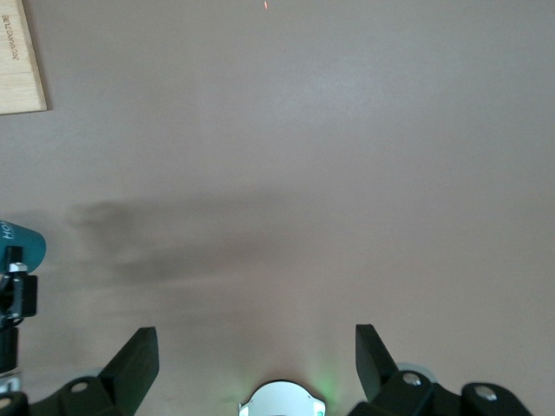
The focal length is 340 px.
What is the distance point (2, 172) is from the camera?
2.057 feet

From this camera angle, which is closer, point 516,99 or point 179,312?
point 516,99

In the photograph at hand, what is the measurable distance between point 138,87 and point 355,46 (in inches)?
15.09

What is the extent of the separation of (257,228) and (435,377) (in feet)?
1.652

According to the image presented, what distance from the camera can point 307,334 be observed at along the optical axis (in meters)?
0.696

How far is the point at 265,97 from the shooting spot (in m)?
0.589

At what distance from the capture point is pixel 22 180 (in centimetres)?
63.0

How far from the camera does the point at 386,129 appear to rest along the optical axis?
598 mm

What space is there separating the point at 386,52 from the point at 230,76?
0.887 feet

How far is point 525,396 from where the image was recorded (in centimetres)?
72.0

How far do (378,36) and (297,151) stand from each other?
0.235m

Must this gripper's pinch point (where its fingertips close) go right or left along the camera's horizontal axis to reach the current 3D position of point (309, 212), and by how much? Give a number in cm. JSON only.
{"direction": "right", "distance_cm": 6.6}

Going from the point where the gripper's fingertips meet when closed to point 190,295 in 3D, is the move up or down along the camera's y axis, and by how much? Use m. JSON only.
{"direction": "down", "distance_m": 0.116}

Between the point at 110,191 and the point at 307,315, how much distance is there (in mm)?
456

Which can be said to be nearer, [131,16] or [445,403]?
[445,403]

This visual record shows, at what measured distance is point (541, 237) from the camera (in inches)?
25.10

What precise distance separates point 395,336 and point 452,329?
11.8 centimetres

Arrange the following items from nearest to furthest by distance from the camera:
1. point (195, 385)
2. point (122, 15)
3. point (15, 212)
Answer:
point (122, 15), point (15, 212), point (195, 385)

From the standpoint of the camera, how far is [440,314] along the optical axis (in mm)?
679

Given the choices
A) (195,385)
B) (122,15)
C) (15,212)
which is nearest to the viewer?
(122,15)

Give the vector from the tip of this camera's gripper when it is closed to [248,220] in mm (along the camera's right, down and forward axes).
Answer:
(-49, -38, 478)

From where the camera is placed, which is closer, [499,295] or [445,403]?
[445,403]

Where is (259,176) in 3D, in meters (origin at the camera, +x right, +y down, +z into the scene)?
(-0.037, -0.061, 0.622)

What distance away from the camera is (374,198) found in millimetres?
627

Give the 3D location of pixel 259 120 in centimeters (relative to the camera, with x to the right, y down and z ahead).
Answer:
(-3.6, -15.9, 59.8)

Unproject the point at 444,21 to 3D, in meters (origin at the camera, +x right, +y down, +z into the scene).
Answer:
(0.275, -0.314, 0.554)

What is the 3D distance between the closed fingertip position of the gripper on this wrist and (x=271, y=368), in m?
0.622
